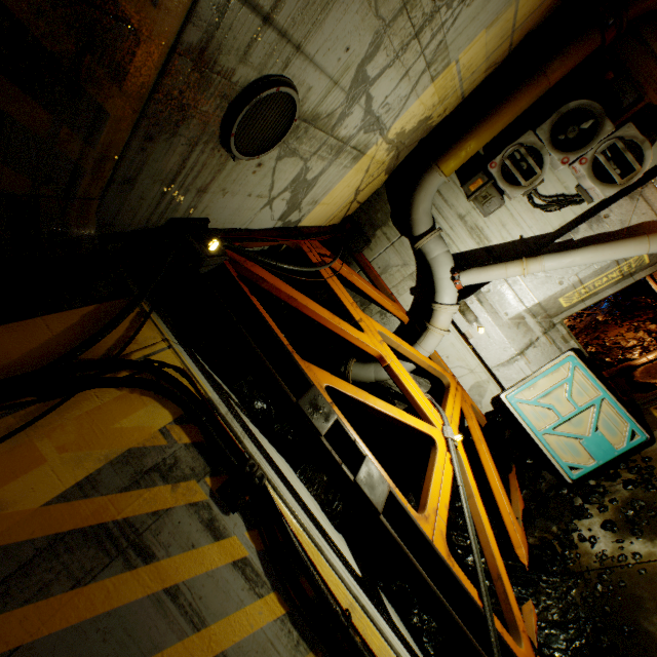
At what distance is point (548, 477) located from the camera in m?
6.91

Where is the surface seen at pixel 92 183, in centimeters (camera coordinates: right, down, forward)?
(-177, -109, 246)

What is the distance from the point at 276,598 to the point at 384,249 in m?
6.84

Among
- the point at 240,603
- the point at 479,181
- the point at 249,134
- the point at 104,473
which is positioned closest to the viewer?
the point at 104,473

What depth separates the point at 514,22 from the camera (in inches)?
184

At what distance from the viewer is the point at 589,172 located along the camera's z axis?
5.42 metres

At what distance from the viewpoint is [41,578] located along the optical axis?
64.1 inches

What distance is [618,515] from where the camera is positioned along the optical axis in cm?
535

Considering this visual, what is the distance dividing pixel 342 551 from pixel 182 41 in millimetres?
4984

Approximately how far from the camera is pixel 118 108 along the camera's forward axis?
6.91 feet

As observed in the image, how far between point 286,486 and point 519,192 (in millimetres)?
6131

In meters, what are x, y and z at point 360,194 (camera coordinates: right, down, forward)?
(0.69, -2.85, 6.98)

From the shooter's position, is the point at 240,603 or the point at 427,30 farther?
the point at 427,30

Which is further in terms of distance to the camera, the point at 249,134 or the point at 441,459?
the point at 441,459

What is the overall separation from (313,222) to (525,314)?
15.6 feet

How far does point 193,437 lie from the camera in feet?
8.37

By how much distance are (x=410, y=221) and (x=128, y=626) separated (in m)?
6.87

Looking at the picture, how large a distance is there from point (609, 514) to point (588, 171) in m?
5.69

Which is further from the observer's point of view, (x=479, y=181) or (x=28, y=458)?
(x=479, y=181)

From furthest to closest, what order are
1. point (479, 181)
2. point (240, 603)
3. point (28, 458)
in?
point (479, 181) → point (240, 603) → point (28, 458)

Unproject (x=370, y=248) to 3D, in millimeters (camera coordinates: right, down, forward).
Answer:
(1001, -1916, 7910)

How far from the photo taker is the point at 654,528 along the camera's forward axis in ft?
16.0

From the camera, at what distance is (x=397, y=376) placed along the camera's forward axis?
5777 millimetres
